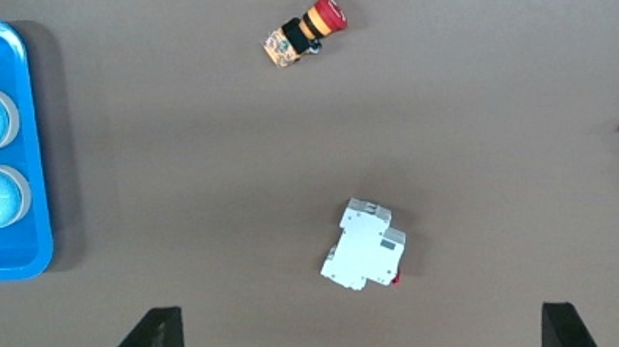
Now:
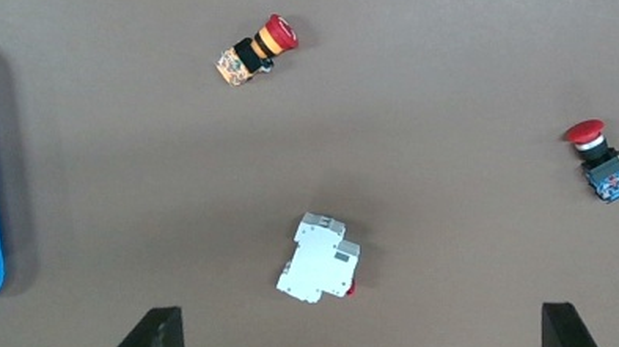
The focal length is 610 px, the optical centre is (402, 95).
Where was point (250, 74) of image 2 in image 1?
[298, 55]
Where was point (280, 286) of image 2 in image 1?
[324, 272]
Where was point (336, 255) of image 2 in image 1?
[382, 242]
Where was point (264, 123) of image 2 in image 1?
[311, 106]
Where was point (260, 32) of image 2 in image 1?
[308, 12]
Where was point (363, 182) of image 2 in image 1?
[411, 169]
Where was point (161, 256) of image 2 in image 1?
[205, 237]
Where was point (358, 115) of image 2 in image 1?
[407, 100]
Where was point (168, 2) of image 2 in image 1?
out of view
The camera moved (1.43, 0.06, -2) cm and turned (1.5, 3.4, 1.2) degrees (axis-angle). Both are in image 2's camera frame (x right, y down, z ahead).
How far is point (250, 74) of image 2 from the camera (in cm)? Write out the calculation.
In image 1: (298, 55)
Lens distortion: small
Corrected for the turn = (298, 55) rotated by (-1.5, -3.4, -1.2) degrees = (260, 73)
Shift in x = 260 - 250 = 10 px
Pixels from centre = 260 - 402 = -142 px
Depth = (focal length × move right - pixels from centre × move ahead) / shift = (610 × 1.43 - (-142) × (-2)) / 10 = (872.3 - 284) / 10 = 588.3 / 10 = 58.8 cm
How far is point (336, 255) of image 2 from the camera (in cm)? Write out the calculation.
In image 1: (382, 242)
Lens distortion: small
Corrected for the turn = (382, 242) rotated by (-1.5, -3.4, -1.2) degrees = (349, 260)
Shift in x = 349 - 336 = 13 px
Pixels from centre = 349 - 402 = -53 px
Depth = (focal length × move right - pixels from centre × move ahead) / shift = (610 × 1.43 - (-53) × (-2)) / 13 = (872.3 - 106) / 13 = 766.3 / 13 = 58.9 cm
